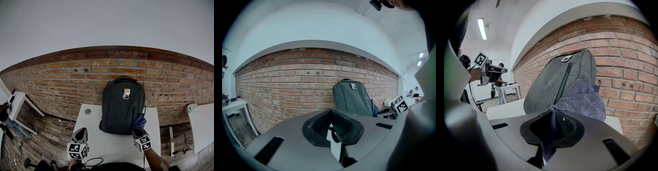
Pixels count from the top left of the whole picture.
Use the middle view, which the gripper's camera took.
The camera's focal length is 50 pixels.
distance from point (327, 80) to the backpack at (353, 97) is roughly 258 millimeters
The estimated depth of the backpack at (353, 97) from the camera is 289 millimeters.
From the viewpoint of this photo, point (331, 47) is 376 millimeters away.
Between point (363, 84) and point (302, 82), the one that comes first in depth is point (302, 82).
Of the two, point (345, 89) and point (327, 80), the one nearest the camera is point (345, 89).
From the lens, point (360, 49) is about 355 millimeters away.
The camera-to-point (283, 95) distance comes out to 370 millimeters.
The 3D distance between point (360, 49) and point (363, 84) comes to 369 millimeters.
